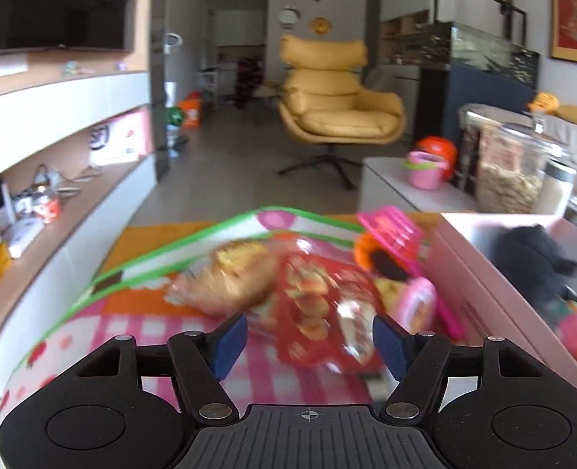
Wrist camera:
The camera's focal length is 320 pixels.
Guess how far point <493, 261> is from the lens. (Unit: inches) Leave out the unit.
10.4

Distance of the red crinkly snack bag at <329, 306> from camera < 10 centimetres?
No.

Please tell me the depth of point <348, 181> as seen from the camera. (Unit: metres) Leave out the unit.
1.969

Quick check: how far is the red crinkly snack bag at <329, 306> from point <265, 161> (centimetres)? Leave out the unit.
231.9

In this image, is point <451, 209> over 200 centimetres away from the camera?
No.

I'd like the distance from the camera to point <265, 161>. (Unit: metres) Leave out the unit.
2.417

